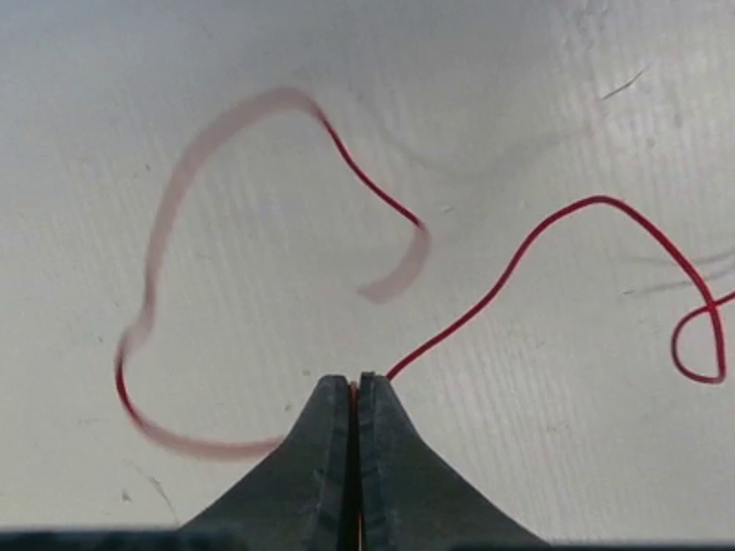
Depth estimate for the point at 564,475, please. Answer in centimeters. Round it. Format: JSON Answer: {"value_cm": 29}
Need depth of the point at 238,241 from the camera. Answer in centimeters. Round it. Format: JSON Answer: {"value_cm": 28}
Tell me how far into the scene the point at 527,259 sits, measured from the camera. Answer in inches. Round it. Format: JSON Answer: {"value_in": 10}
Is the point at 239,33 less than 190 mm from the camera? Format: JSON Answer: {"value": false}
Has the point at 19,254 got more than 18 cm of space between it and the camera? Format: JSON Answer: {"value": true}
